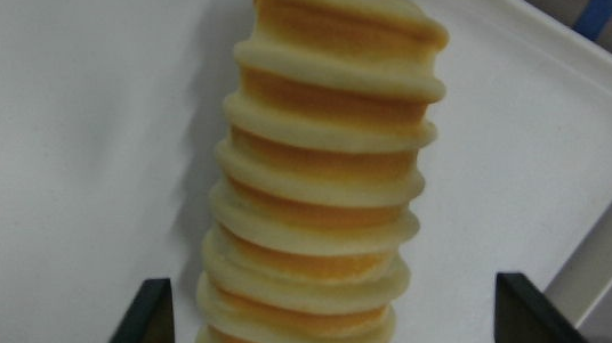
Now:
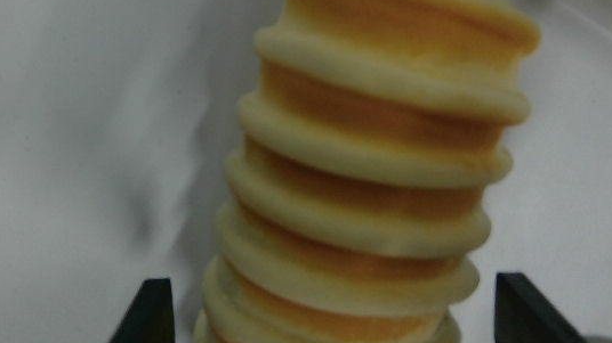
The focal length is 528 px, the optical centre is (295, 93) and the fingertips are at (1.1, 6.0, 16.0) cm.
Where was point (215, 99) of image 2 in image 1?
[203, 101]
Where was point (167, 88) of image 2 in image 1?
[162, 94]
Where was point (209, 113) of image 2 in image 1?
[199, 112]
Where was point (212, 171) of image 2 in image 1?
[204, 159]
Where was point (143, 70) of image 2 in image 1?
[142, 80]
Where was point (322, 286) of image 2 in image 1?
[299, 236]
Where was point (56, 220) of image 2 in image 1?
[72, 211]
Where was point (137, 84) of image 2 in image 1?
[138, 93]
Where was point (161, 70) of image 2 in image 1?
[157, 80]
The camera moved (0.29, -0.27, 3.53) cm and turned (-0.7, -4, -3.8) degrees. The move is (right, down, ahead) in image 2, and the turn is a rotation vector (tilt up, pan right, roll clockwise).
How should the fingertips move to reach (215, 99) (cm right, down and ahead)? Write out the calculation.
In image 1: (203, 101)
Lens distortion: small
Corrected for the turn = (203, 101) rotated by (0.7, 4, 3.8) degrees = (240, 90)
Parallax in x = 240 - 215 = 25 px
Pixels from centre = 240 - 295 = -55 px
Depth = (focal length * move right - pixels from centre * move ahead) / parallax = (528 * 0.29 - (-55) * 3.53) / 25 = (153.12 - (-194.15)) / 25 = 347.27 / 25 = 13.9 cm
Right of the camera = (x - centre x) * depth / focal length = (215 - 295) * 13.9 / 528 = -2.1 cm
Down from the camera = (y - centre y) * depth / focal length = (99 - 93) * 13.9 / 528 = 0.2 cm
Offset = (right, down, depth) - fingertips = (-2.1, 0.2, 13.9) - (1.1, 6.0, 16.0) = (-3.2, -5.8, -2.1) cm
Between the fingers? no
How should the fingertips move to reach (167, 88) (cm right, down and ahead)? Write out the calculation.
In image 1: (162, 94)
Lens distortion: small
Corrected for the turn = (162, 94) rotated by (0.7, 4, 3.8) degrees = (201, 80)
Parallax in x = 201 - 167 = 34 px
Pixels from centre = 201 - 295 = -94 px
Depth = (focal length * move right - pixels from centre * move ahead) / parallax = (528 * 0.29 - (-94) * 3.53) / 34 = (153.12 - (-331.82)) / 34 = 484.94 / 34 = 14.3 cm
Right of the camera = (x - centre x) * depth / focal length = (167 - 295) * 14.3 / 528 = -3.5 cm
Down from the camera = (y - centre y) * depth / focal length = (88 - 93) * 14.3 / 528 = -0.1 cm
Offset = (right, down, depth) - fingertips = (-3.5, -0.1, 14.3) - (1.1, 6.0, 16.0) = (-4.6, -6.1, -1.7) cm
Between the fingers? no
